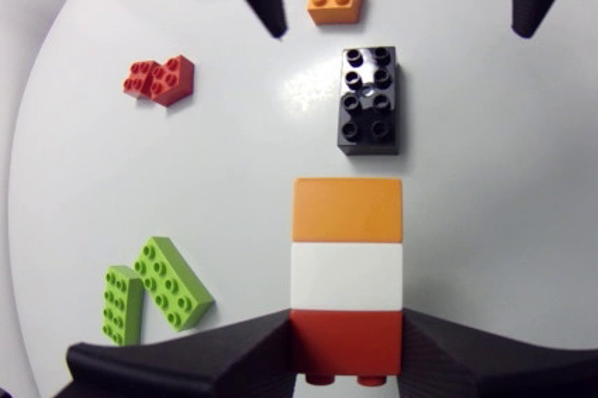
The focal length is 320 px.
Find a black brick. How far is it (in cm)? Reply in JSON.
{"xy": [369, 96], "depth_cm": 16.3}
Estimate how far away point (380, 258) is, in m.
0.087
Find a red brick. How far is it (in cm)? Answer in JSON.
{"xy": [159, 78], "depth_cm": 20.6}
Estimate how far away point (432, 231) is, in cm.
16.9
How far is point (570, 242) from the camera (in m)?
0.149
